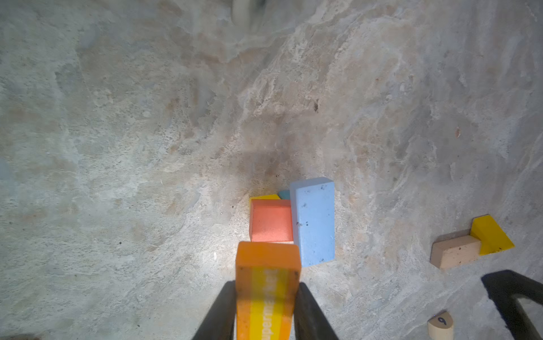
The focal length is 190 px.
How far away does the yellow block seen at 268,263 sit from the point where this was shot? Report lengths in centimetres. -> Around 8.2 cm
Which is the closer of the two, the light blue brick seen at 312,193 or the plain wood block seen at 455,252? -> The light blue brick
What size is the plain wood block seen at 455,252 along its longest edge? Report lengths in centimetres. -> Around 6.4 cm
